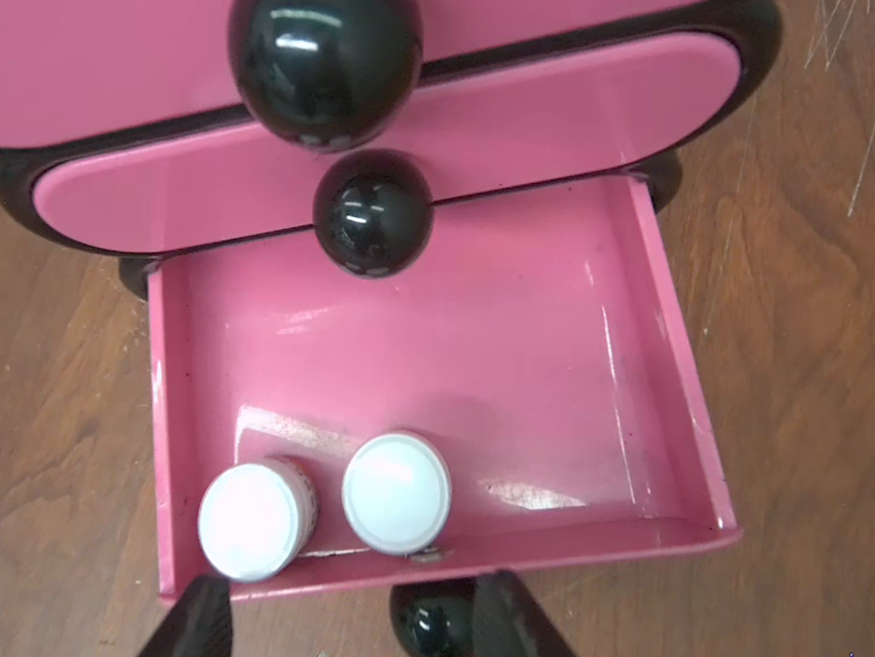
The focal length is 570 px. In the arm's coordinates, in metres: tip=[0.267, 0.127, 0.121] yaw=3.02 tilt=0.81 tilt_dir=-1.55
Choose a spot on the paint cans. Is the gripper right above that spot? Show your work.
Paint cans: at (248, 520)
Where the gripper would land: (402, 564)
Gap right in the image ≈ -0.047 m
Gap up in the image ≈ 0.010 m
Image right, in the arm's axes = (cos(yaw), sin(yaw)) = (cos(3.02), sin(3.02)) = (-0.993, 0.121)
Image up, in the arm's axes = (-sin(yaw), cos(yaw)) = (-0.121, -0.993)
Move = gap right × image right + gap up × image up = -0.047 × (-0.993, 0.121) + 0.010 × (-0.121, -0.993) = (0.045, -0.016) m
Goal = tip + move = (0.267, 0.127) + (0.045, -0.016) = (0.312, 0.111) m
Length of the move = √(0.045² + (-0.016)²) = 0.048 m
Lined up (within 0.02 m)? 0.048 ≥ 0.02, so no
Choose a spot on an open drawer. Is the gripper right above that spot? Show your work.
Open drawer: at (450, 349)
Where the gripper would land: (402, 564)
Gap right in the image ≈ 0.016 m
Gap up in the image ≈ 0.065 m
Image right, in the arm's axes = (cos(yaw), sin(yaw)) = (cos(3.02), sin(3.02)) = (-0.993, 0.121)
Image up, in the arm's axes = (-sin(yaw), cos(yaw)) = (-0.121, -0.993)
Move = gap right × image right + gap up × image up = 0.016 × (-0.993, 0.121) + 0.065 × (-0.121, -0.993) = (-0.024, -0.063) m
Goal = tip + move = (0.267, 0.127) + (-0.024, -0.063) = (0.243, 0.064) m
Length of the move = √((-0.024)² + (-0.063)²) = 0.067 m
Lined up (within 0.02 m)? 0.067 ≥ 0.02, so no
